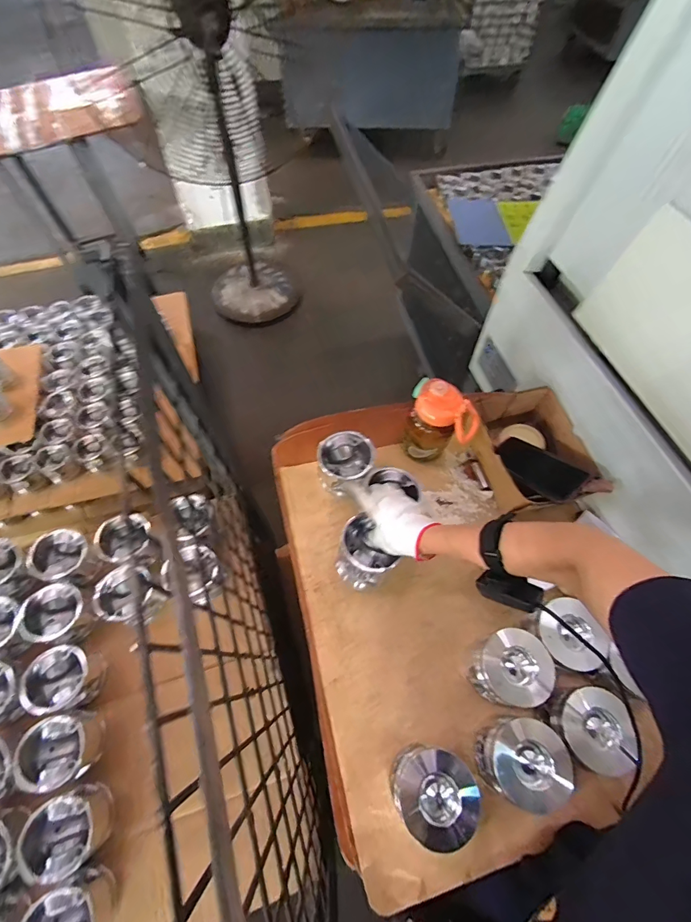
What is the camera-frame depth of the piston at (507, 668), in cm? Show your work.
Edges: (468, 670), (556, 670)
Physical size across the view ~ 12.4 cm
Size in the image = 556 - 468 = 88 px
Focal length ~ 410 px
Depth = focal length * physical size / size in the image = 410 * 12.4 / 88 = 57.8 cm
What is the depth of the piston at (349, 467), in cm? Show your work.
Edges: (345, 430), (345, 495)
Physical size across the view ~ 11.1 cm
Size in the image = 495 - 430 = 65 px
Depth = focal length * physical size / size in the image = 410 * 11.1 / 65 = 70.0 cm
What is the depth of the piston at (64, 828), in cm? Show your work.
Edges: (19, 874), (110, 792)
Physical size across the view ~ 17.5 cm
Size in the image = sqrt((110 - 19)**2 + (874 - 792)**2) = 122 px
Depth = focal length * physical size / size in the image = 410 * 17.5 / 122 = 58.8 cm
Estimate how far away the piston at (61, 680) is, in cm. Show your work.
Edges: (19, 679), (102, 679)
Physical size across the view ~ 13.6 cm
Size in the image = 102 - 19 = 83 px
Depth = focal length * physical size / size in the image = 410 * 13.6 / 83 = 67.2 cm
